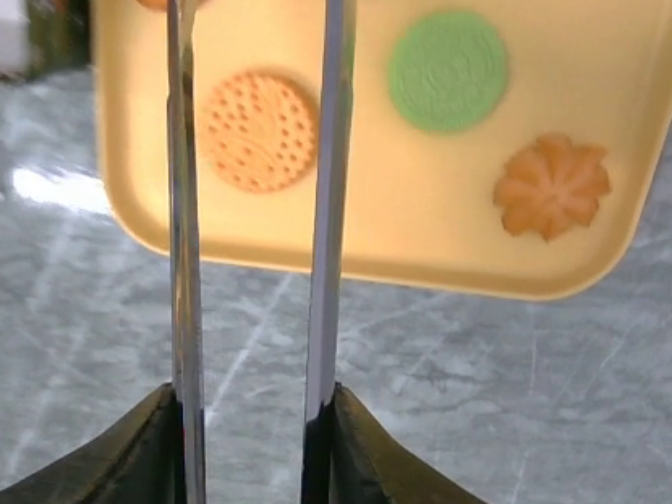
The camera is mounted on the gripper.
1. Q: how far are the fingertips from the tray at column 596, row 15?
Roughly 19.5 centimetres
